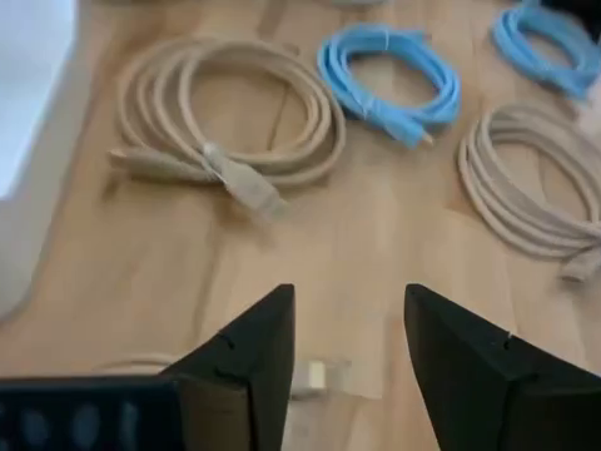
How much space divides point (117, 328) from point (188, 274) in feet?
0.143

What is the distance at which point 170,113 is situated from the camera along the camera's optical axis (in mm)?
285

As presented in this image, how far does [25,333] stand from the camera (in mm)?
191

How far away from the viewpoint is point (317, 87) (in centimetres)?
31.5

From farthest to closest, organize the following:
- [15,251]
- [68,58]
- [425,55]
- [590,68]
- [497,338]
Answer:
[590,68] → [425,55] → [68,58] → [15,251] → [497,338]

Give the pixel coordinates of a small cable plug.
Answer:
(318,375)

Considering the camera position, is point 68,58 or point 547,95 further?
point 547,95

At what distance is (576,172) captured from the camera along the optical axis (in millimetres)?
349

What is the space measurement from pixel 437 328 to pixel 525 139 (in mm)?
346

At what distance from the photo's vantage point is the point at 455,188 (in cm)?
30.7

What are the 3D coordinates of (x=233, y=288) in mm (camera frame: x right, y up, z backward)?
(-37, -35, -225)

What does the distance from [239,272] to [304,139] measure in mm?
114

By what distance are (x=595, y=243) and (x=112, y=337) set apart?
334 mm

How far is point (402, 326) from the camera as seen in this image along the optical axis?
233mm

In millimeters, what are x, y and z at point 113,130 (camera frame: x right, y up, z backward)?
(-122, 62, -269)

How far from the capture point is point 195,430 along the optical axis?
0.042 meters

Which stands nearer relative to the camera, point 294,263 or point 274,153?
point 294,263

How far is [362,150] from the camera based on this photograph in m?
0.307
